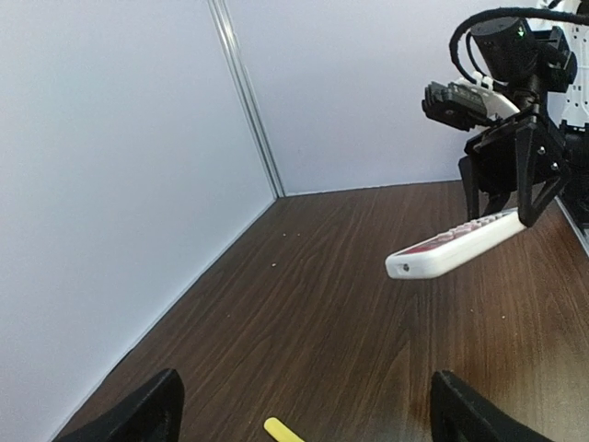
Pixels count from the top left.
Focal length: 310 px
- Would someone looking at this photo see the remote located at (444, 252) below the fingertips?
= no
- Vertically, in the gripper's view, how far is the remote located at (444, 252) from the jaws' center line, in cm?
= up: 0.5
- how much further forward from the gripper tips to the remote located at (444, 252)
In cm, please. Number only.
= 8.6
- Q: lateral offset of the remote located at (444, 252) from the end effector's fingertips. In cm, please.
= right: 8.1
